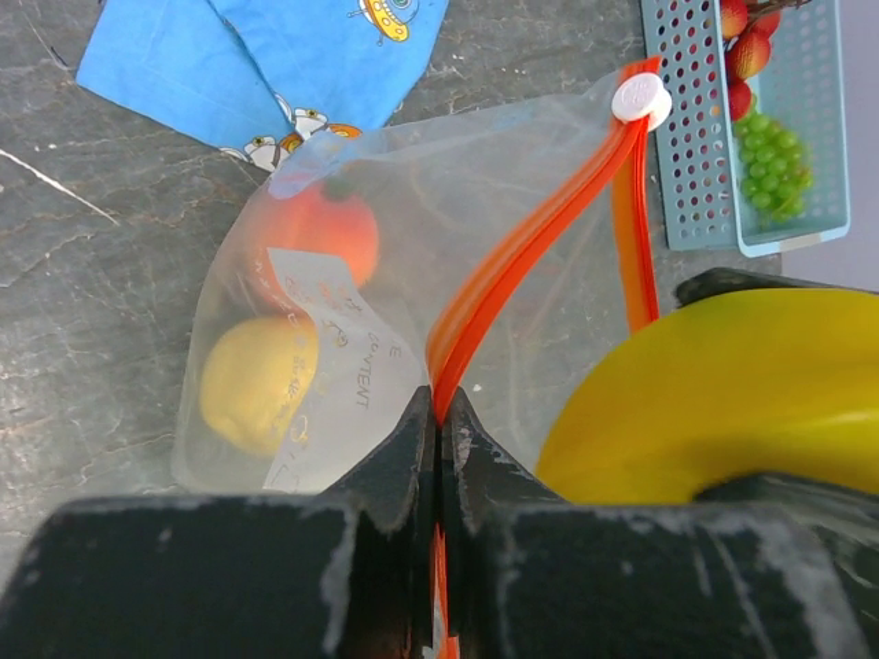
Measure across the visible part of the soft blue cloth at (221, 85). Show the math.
Actual size ~ 19.9 cm
Endpoints: (83, 85), (411, 85)
Apparent size = 411 - 83 = 328 px
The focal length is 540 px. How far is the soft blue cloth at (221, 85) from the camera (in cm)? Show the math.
Depth = focal length * actual size / apparent size = 540 * 19.9 / 328 = 32.8 cm
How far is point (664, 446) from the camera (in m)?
0.10
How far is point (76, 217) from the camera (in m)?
0.30
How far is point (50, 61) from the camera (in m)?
0.29
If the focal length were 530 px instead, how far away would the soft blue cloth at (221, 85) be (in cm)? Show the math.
Depth = focal length * actual size / apparent size = 530 * 19.9 / 328 = 32.2 cm
